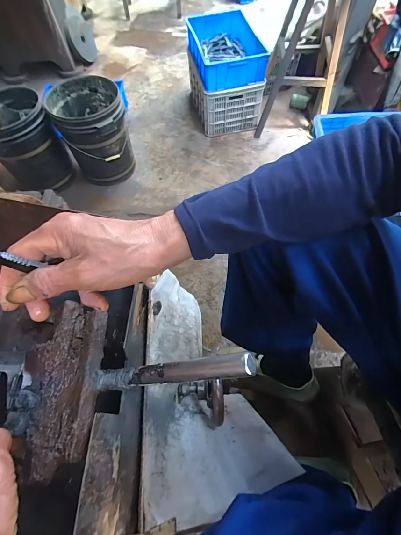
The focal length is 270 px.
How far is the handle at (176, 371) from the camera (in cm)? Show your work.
Edge pixels: (97, 381), (256, 364)
True span ≈ 15.2 cm
Apparent span = √((256 − 97)² + (381 − 364)²) = 160 px
Depth = focal length × true span / apparent span = 270 × 15.2 / 160 = 25.6 cm
